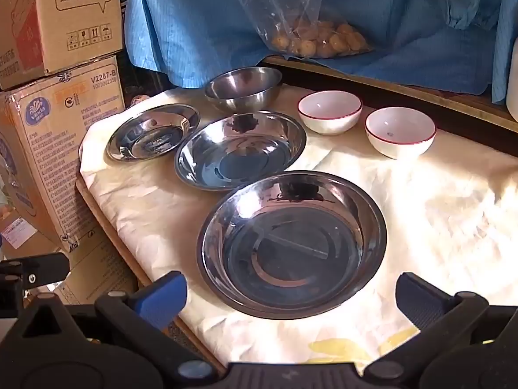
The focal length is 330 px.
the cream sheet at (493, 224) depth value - 283mm
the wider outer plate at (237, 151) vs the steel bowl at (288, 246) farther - the wider outer plate
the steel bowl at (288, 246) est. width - 164mm
